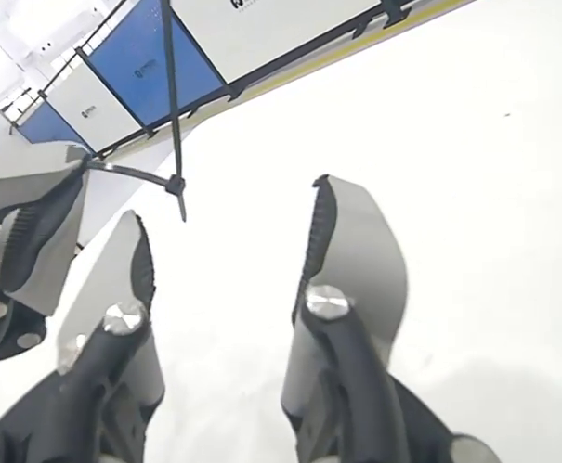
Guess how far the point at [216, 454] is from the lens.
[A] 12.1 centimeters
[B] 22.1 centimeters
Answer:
B
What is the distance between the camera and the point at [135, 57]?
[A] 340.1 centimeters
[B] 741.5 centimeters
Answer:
A
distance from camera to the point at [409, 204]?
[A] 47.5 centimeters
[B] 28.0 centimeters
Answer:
B
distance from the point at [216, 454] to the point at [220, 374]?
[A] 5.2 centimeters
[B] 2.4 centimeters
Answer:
A
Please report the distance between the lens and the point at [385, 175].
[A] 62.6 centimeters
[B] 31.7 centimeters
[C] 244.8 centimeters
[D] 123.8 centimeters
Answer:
B
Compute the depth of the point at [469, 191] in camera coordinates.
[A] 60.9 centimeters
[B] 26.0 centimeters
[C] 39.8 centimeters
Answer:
B
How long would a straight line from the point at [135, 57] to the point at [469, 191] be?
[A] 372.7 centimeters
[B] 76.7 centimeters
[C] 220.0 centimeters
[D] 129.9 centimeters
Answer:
A
